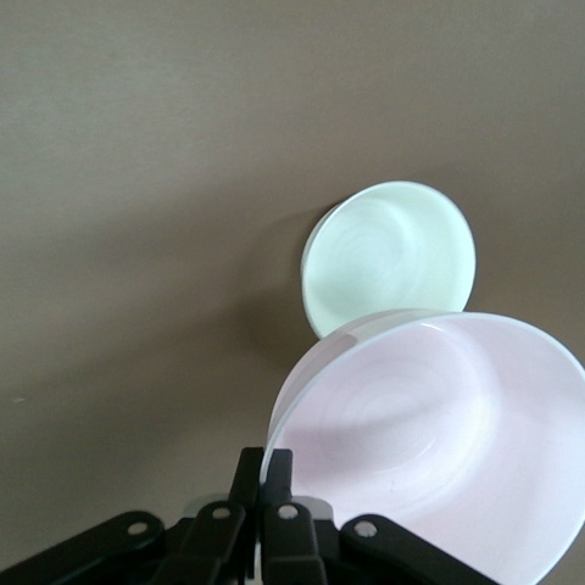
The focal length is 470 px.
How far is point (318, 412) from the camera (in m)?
0.200
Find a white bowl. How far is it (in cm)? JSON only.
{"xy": [393, 249], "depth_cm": 34.1}
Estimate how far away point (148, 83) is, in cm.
27.8
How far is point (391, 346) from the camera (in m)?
0.198
